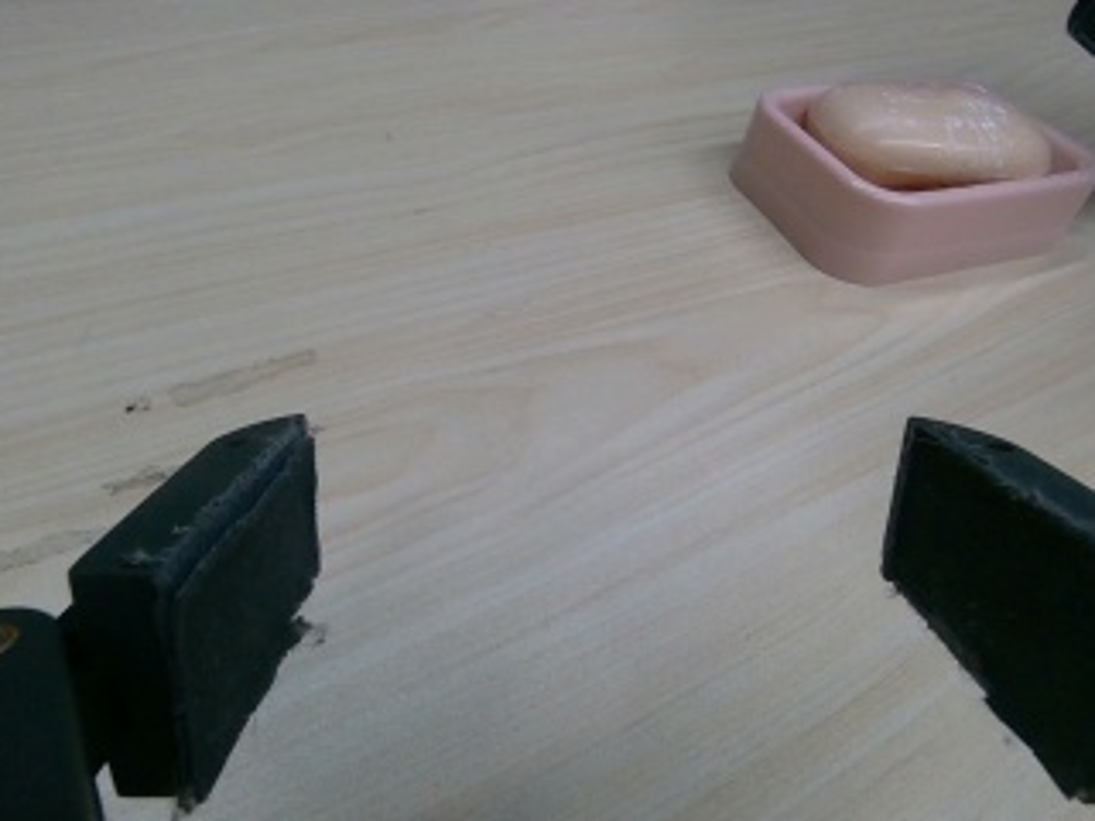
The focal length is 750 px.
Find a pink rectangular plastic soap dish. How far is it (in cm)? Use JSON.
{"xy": [877, 234], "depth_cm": 25.8}
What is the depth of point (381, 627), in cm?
16.4
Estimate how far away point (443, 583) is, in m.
0.173
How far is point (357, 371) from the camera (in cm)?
21.3
